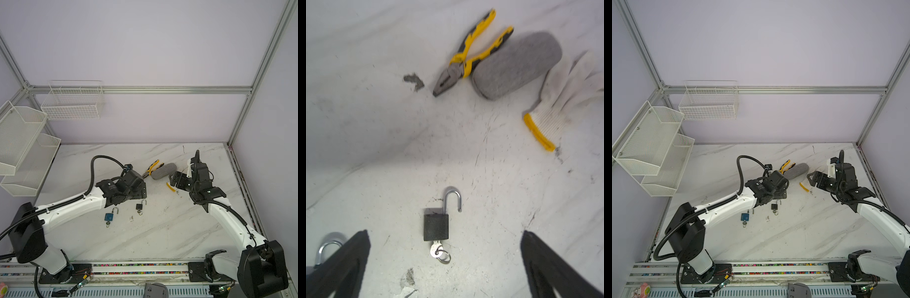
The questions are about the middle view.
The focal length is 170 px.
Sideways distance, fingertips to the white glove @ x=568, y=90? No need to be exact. 8 inches to the right
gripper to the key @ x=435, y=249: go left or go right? left
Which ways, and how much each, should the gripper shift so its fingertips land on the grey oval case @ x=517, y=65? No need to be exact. 4 inches to the right, then 3 inches up, then 8 inches forward
